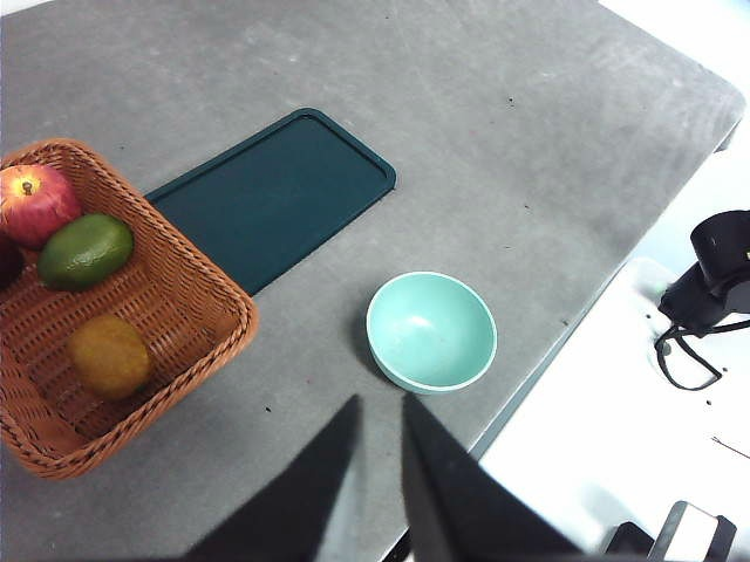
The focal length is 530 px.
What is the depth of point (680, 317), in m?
0.573
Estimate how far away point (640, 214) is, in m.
0.679
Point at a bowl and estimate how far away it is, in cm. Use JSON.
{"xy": [431, 331], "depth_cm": 53.4}
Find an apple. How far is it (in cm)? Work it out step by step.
Pixel: (34, 200)
Opposite edges: (41, 165), (41, 246)
Size in pixels = 246 - 165 = 81 px
Real size ≈ 7.1 cm
Depth = focal length * real size / size in pixels = 530 * 7.1 / 81 = 46.5 cm
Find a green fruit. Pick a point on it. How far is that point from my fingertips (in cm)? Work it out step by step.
Where the fingertips would meet: pixel (388, 410), depth ≈ 12.3 cm
Green fruit: pixel (84, 251), depth ≈ 45.7 cm
Ahead = object depth - fingertip depth = 45.7 - 12.3 = 33.4 cm
Right of the fingertips ≈ -25.6 cm
Down from the fingertips ≈ -5.6 cm
Total distance = sqrt(ahead^2 + right^2 + down^2) = sqrt(33.4^2 + (-25.6)^2 + (-5.6)^2) = 42.5 cm
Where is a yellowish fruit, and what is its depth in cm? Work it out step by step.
Pixel: (110, 356)
Opposite edges: (89, 321), (132, 394)
Size in pixels = sqrt((132 - 89)^2 + (394 - 321)^2) = 85 px
Real size ≈ 6.7 cm
Depth = focal length * real size / size in pixels = 530 * 6.7 / 85 = 41.8 cm
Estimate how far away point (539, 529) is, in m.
0.071
